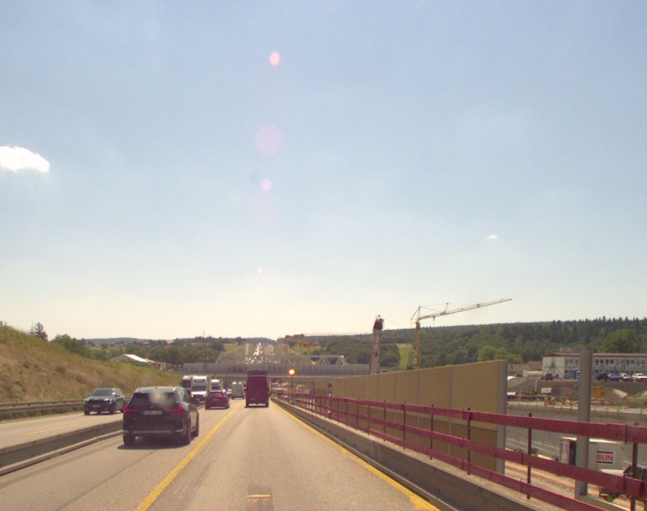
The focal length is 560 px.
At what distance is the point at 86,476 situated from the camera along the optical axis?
9.04m

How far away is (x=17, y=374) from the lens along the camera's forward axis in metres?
44.2

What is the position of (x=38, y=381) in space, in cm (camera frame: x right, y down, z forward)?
(-2520, 1048, 4595)

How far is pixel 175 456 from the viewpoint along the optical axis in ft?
38.9

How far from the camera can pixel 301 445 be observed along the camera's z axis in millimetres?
14762

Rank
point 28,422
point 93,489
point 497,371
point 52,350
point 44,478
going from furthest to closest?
point 52,350
point 28,422
point 497,371
point 44,478
point 93,489

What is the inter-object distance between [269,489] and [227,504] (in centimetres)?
121

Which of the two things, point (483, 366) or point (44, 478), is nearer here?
point (44, 478)

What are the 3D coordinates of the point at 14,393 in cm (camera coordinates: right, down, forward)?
(-2210, 926, 3683)

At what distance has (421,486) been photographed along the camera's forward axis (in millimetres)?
7682

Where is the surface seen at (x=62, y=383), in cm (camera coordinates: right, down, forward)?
(-2579, 1192, 5165)

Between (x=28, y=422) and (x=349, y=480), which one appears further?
(x=28, y=422)

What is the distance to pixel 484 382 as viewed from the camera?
21.6m

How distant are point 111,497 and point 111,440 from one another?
9.43m

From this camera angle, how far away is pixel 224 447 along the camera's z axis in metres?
13.9

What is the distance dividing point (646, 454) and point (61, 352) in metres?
62.5

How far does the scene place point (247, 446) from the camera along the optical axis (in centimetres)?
1416

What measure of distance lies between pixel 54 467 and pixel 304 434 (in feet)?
31.1

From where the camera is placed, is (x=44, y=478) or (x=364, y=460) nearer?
(x=44, y=478)

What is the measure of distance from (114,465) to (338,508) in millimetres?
5862

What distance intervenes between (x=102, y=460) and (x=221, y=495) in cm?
515

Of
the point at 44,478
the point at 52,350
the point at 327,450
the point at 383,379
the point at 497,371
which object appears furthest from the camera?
the point at 52,350

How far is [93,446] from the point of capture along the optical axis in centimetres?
1391
